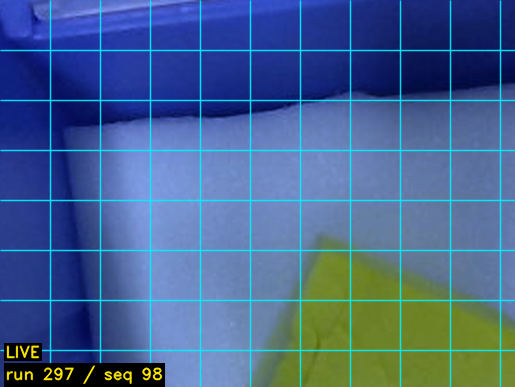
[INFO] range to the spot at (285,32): 21.0 cm
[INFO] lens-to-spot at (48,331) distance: 21.1 cm
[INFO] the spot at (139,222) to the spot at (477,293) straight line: 10.2 cm
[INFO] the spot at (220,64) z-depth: 22.1 cm
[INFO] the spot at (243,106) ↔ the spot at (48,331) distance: 8.5 cm
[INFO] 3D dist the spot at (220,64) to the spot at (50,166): 5.4 cm
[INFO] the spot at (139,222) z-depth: 24.1 cm
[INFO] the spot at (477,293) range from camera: 23.8 cm
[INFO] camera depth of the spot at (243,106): 24.3 cm
